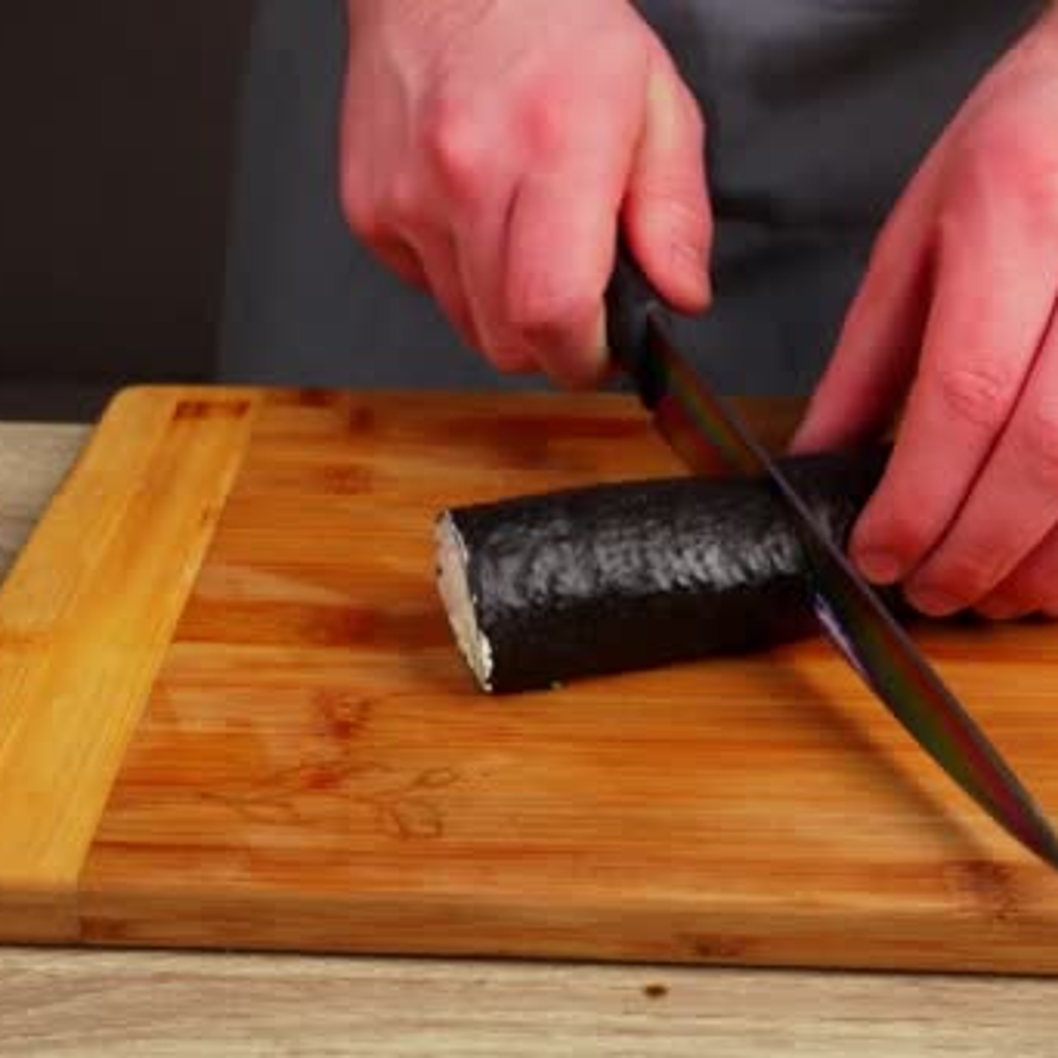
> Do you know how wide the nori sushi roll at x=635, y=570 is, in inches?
2
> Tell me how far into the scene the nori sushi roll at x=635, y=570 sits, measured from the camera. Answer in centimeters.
73
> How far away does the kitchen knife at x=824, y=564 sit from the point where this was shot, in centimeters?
72
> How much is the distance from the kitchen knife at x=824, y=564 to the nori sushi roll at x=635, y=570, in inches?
2
